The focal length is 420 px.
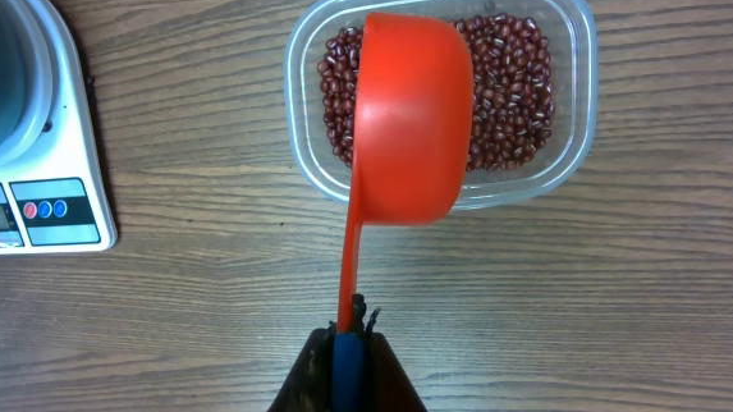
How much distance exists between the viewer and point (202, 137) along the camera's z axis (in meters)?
0.31

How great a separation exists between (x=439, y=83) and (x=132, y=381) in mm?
400

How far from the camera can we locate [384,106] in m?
0.10

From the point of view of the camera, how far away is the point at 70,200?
0.32 metres

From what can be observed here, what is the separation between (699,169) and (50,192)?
1.532ft

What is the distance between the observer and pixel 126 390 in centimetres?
37.3

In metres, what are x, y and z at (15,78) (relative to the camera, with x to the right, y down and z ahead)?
(-0.230, -0.083, 0.264)

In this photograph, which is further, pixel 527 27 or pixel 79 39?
pixel 79 39

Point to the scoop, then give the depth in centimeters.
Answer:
(412,114), 10.1 centimeters

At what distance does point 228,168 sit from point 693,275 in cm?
33.8

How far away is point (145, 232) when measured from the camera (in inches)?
13.29

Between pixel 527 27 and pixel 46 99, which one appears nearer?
pixel 527 27

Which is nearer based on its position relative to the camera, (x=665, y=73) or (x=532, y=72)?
(x=532, y=72)

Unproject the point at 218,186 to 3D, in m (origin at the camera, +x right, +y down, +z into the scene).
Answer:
(-0.115, -0.015, 0.320)

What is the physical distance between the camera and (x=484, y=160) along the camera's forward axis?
0.25 metres

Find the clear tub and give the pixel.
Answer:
(575, 124)

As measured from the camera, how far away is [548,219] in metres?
0.29

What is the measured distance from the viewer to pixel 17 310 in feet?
1.23
